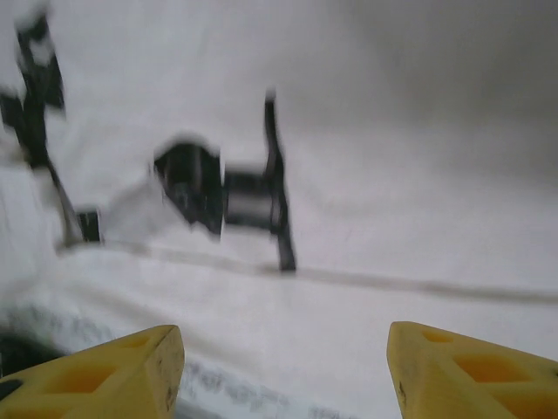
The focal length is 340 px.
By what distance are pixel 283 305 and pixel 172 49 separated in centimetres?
16.7

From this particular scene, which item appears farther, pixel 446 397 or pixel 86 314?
pixel 86 314

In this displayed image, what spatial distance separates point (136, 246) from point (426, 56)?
23.3cm

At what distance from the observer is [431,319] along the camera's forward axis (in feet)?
0.545

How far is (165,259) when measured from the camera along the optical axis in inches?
9.91

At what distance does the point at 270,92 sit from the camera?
0.177 m

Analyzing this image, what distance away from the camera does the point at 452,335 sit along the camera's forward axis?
0.079 meters

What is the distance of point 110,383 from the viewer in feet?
0.204

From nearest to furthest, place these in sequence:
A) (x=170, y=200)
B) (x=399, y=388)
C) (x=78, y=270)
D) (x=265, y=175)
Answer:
(x=399, y=388) < (x=265, y=175) < (x=170, y=200) < (x=78, y=270)

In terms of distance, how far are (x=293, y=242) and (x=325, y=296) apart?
36 mm

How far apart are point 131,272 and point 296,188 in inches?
6.79

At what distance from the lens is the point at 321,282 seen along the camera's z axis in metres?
0.192

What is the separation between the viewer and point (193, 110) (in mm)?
205

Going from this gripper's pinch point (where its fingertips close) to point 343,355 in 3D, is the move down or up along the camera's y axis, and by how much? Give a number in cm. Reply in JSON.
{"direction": "down", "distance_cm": 4.9}

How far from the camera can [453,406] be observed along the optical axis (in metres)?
0.061

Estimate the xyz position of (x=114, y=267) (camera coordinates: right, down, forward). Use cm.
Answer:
(-14.2, 4.9, 28.7)

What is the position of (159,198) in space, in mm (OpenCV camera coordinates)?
(-85, -7, 238)

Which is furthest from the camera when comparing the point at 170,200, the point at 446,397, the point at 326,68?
the point at 170,200

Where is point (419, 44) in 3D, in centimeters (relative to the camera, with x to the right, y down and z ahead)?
(5.7, -6.8, 14.0)

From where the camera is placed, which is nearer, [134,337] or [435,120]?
[134,337]

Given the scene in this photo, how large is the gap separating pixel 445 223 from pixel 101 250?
0.269 meters

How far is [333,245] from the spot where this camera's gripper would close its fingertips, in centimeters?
9.4

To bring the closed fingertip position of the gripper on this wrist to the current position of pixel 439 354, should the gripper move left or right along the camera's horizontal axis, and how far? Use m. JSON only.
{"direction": "right", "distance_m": 0.032}

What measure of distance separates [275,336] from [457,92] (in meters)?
0.171

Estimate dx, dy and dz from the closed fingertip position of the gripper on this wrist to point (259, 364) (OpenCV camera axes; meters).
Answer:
(-0.016, 0.070, 0.139)

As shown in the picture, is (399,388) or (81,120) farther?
(81,120)

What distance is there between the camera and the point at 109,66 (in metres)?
0.229
